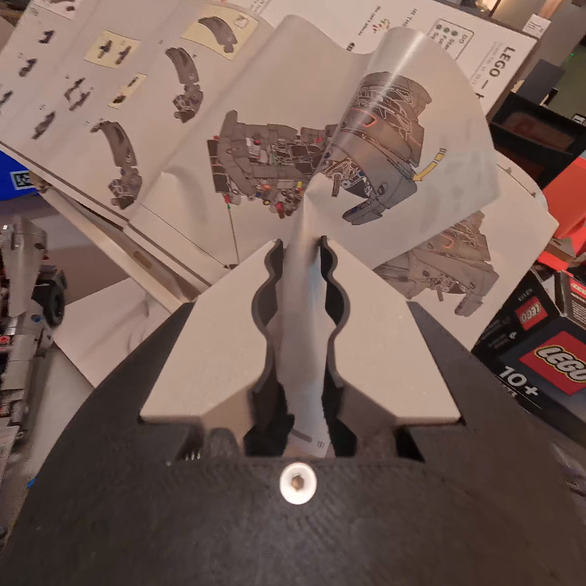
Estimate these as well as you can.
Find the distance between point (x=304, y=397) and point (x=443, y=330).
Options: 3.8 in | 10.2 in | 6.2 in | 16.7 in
3.8 in
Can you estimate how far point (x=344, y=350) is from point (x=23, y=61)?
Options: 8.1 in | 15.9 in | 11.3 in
15.9 in
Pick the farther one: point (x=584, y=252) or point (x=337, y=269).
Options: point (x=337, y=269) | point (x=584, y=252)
point (x=584, y=252)
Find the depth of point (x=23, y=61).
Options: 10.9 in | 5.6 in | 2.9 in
10.9 in
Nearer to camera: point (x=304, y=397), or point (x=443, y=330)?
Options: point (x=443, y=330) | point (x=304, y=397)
point (x=443, y=330)
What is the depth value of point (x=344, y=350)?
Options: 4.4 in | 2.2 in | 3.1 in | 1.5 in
3.1 in
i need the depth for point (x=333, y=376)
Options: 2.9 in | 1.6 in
2.9 in
